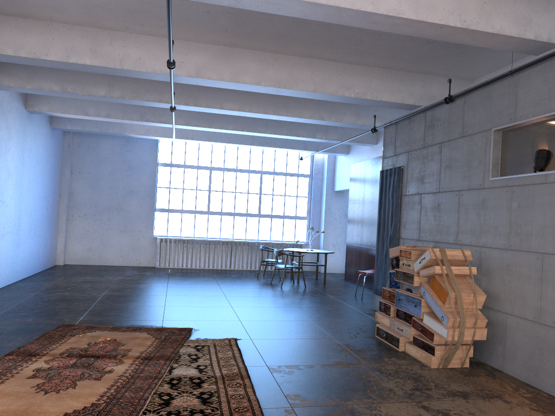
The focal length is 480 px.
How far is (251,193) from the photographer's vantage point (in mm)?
14520

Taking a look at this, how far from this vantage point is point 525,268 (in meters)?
4.98

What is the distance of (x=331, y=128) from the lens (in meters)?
11.3

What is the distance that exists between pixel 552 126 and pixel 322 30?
2.97 meters

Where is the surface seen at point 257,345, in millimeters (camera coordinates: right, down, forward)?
(-487, 1528, 5754)

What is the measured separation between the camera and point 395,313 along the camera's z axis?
21.2 feet

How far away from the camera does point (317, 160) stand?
14909 millimetres

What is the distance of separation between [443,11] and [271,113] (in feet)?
15.5

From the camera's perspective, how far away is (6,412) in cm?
346

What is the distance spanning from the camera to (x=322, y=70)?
7235 mm

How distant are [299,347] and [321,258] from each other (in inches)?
351

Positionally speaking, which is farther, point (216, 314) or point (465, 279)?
point (216, 314)

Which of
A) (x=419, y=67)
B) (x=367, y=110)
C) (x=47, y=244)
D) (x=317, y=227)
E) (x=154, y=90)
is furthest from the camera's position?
(x=317, y=227)

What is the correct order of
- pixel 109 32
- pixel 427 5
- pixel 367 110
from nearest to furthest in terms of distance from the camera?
pixel 427 5
pixel 109 32
pixel 367 110

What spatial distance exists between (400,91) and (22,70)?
6156 millimetres

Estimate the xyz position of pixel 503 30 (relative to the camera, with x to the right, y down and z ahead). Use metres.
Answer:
(2.02, -1.85, 4.73)

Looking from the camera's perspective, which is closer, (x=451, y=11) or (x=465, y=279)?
(x=451, y=11)

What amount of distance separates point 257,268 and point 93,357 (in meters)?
9.45

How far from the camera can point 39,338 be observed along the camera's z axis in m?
5.43

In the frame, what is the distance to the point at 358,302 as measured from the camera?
9.35m

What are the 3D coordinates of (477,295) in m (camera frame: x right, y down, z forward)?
(1.94, 0.84, 5.20)

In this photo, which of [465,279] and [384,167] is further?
[384,167]

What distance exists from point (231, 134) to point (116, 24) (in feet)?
21.0
